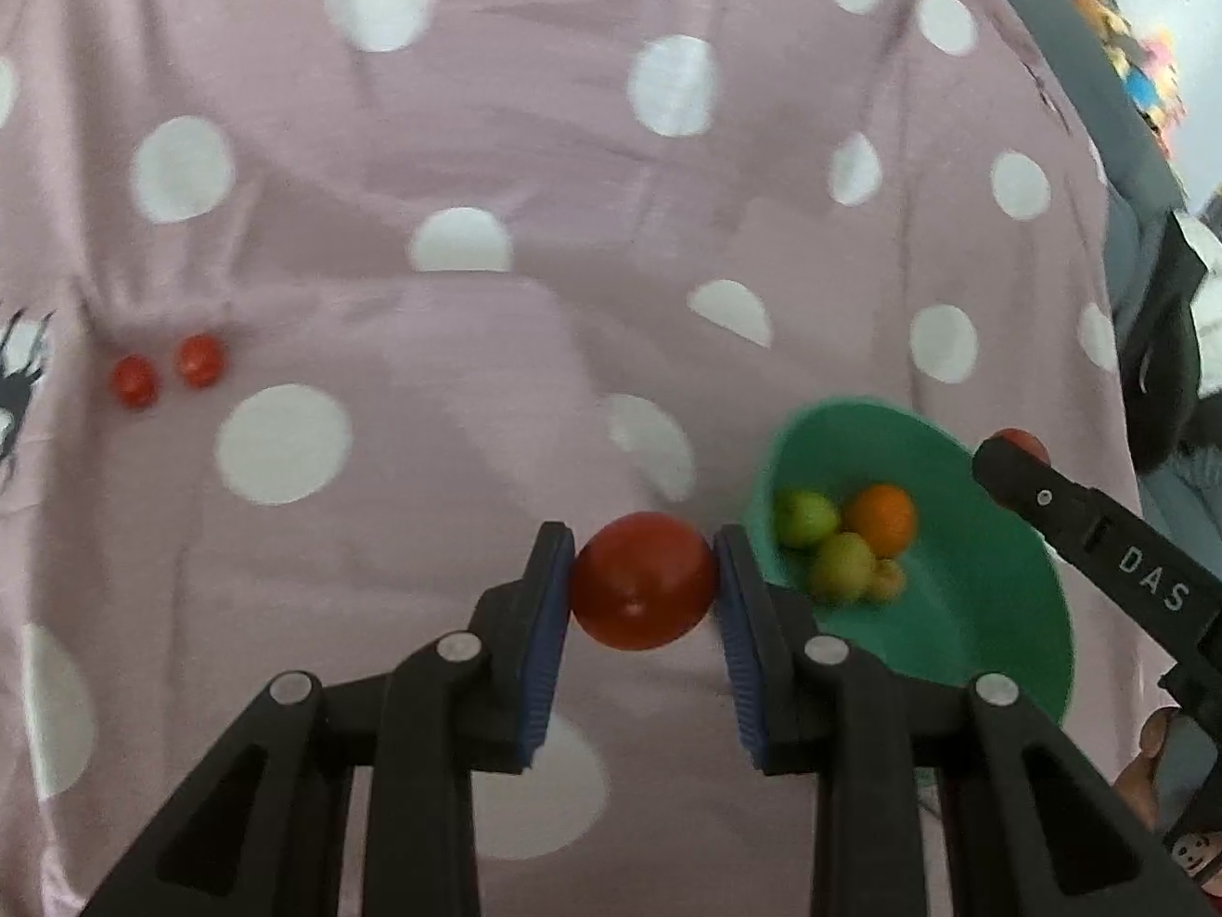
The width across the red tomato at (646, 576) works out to 32 mm.
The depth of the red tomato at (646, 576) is 112 mm.
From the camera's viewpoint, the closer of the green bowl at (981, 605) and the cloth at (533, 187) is the green bowl.
